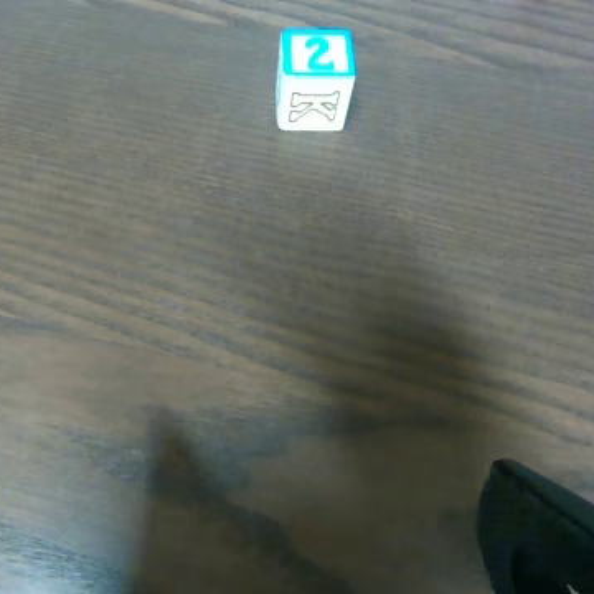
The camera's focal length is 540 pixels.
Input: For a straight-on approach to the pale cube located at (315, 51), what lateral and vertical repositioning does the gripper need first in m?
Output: 0.035 to the right and 0.066 up
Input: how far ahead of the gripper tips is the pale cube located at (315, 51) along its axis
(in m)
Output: 0.169
